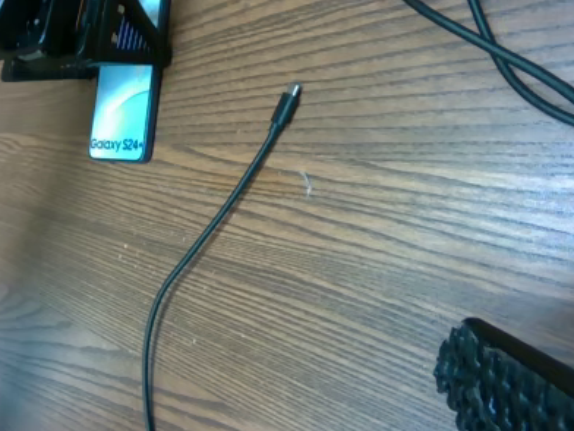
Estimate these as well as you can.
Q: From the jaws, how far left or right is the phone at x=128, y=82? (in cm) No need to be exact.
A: Left 8 cm
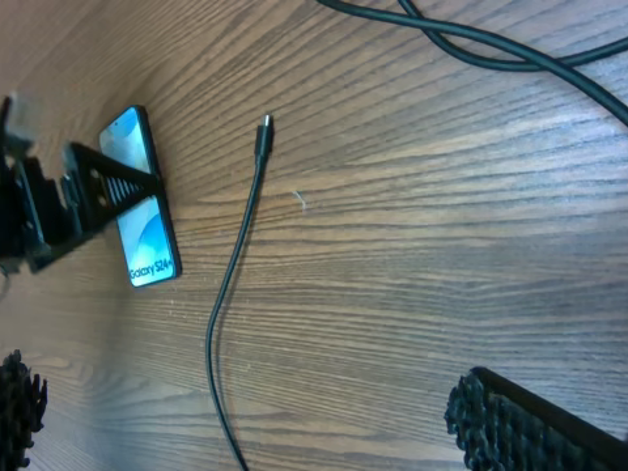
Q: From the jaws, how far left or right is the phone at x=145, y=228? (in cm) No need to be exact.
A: Left 10 cm
